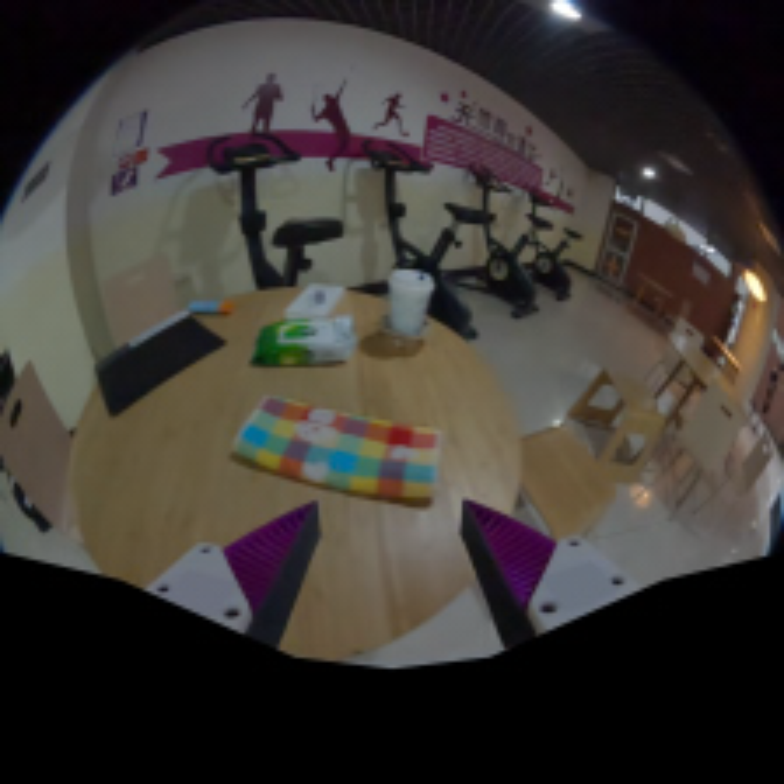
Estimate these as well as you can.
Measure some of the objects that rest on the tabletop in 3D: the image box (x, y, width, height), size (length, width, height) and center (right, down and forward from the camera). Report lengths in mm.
colorful checkered cloth: [234, 396, 207, 104], [284, 122, 27], [-76, 80, 423] mm

